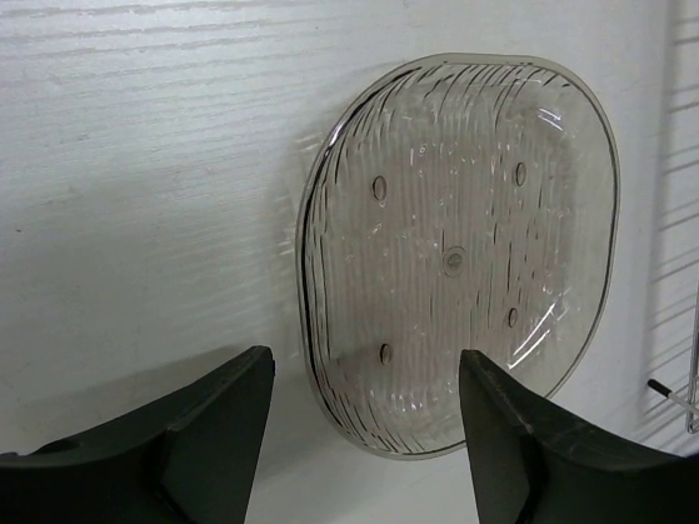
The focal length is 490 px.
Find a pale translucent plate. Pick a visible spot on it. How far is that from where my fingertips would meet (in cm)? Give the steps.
Where the fingertips would meet: at (362, 360), depth ≈ 14.9 cm
Pale translucent plate: at (460, 205), depth ≈ 19.1 cm
Forward = object depth − fingertip depth = 19.1 − 14.9 = 4.2 cm
Right of the fingertips ≈ 3.6 cm
Down from the fingertips ≈ -5.5 cm
Distance = √(forward² + right² + down²) = √(4.2² + 3.6² + (-5.5)²) = 7.8 cm
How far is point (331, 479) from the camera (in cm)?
19.9
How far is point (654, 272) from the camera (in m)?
0.271
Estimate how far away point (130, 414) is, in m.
0.093
